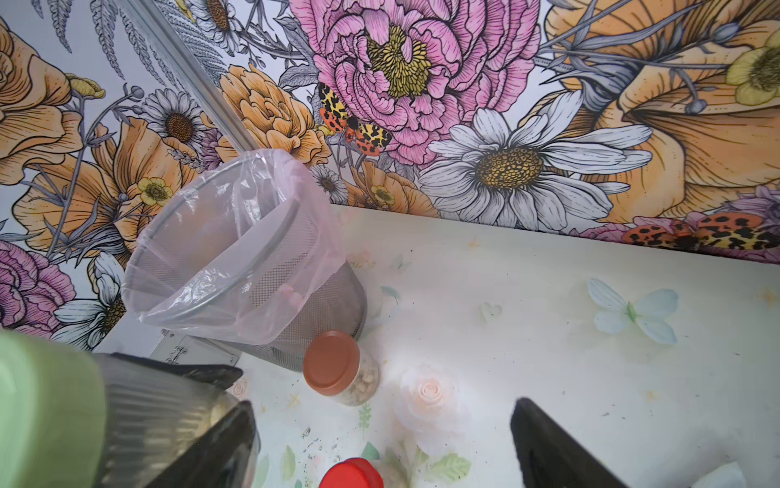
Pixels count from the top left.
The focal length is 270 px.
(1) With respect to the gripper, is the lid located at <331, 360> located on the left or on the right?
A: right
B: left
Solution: B
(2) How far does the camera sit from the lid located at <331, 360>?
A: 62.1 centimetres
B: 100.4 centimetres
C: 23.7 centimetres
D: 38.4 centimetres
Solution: D
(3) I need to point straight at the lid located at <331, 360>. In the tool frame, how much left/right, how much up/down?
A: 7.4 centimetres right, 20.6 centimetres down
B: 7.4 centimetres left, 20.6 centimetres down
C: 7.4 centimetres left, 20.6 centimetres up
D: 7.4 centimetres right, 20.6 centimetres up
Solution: B
